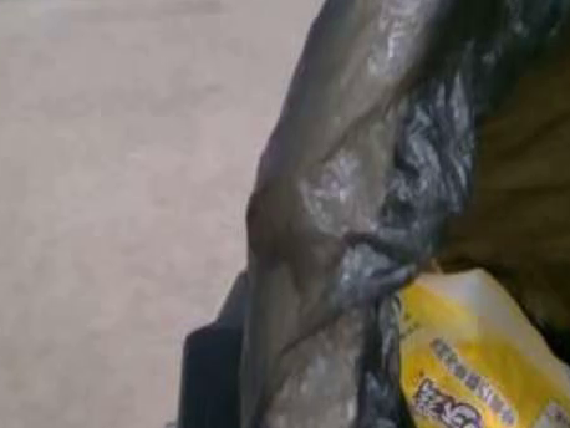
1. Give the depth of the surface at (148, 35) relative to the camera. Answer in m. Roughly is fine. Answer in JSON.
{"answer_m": 1.02}
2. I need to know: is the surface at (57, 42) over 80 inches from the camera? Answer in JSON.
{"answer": false}
